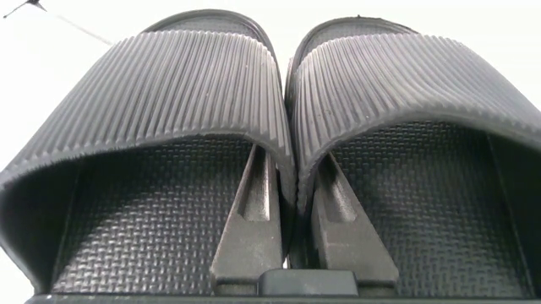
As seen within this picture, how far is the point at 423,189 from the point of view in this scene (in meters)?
0.121

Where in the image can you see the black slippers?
(194, 93)

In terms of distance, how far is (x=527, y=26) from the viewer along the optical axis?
322mm

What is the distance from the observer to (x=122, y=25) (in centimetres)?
37.0

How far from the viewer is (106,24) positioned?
375 millimetres

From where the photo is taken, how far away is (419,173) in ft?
0.410

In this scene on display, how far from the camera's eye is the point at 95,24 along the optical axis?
37.7cm

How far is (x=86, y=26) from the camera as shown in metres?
0.377

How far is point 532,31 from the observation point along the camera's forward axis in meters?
0.321
